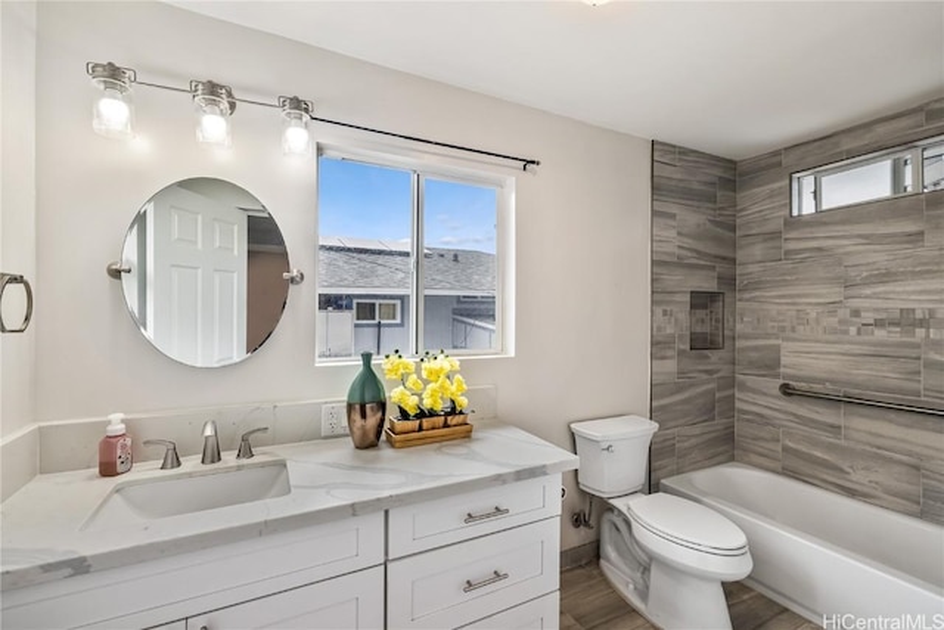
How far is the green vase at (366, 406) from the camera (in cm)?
147.4
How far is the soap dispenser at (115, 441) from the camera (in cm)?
121.4
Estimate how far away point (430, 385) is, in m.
1.625
